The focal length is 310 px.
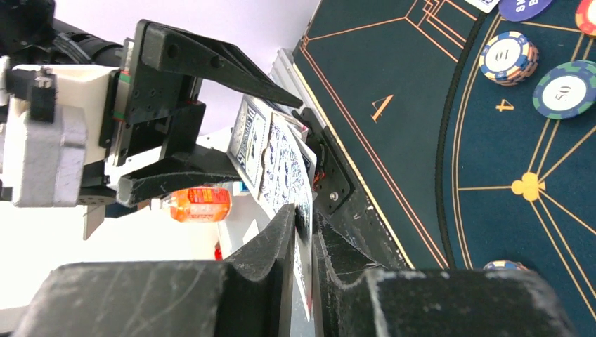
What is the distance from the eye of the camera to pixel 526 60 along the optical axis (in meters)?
0.251

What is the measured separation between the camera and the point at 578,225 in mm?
231

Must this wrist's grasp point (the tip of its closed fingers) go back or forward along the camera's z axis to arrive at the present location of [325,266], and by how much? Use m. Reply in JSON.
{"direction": "back", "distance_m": 0.071}

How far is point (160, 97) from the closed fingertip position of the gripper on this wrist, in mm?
131

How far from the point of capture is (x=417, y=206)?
360 millimetres

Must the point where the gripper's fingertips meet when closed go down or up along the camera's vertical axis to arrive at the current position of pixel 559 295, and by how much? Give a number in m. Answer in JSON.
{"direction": "down", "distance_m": 0.071}

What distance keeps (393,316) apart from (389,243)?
38.4 cm

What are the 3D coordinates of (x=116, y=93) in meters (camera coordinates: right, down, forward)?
(-0.113, -0.047, 0.182)

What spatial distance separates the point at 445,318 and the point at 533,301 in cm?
1.0

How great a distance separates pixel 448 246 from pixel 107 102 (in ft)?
1.070

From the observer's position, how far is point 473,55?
1.010 feet

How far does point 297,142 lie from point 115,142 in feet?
0.388

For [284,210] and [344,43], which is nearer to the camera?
[284,210]

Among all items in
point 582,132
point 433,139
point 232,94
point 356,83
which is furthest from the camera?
point 232,94

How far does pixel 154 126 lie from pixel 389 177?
28.6 centimetres

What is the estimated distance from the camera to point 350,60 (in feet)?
1.568

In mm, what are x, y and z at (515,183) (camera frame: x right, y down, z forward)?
(189, 10, 270)

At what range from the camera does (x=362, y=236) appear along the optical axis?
0.435 meters

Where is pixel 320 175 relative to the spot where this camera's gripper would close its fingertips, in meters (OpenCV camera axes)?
(0.029, -0.022, 0.363)

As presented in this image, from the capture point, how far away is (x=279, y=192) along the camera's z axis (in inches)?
7.19

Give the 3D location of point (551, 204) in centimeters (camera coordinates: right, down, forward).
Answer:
(20.3, 2.6, 24.7)

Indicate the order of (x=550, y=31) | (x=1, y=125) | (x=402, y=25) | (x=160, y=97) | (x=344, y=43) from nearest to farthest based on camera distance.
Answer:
(x=1, y=125) < (x=160, y=97) < (x=550, y=31) < (x=402, y=25) < (x=344, y=43)

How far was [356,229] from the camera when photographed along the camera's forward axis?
445 mm

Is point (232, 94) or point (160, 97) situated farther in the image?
point (232, 94)

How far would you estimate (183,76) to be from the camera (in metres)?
0.215

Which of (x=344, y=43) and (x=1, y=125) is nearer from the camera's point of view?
(x=1, y=125)

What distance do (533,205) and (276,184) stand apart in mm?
225
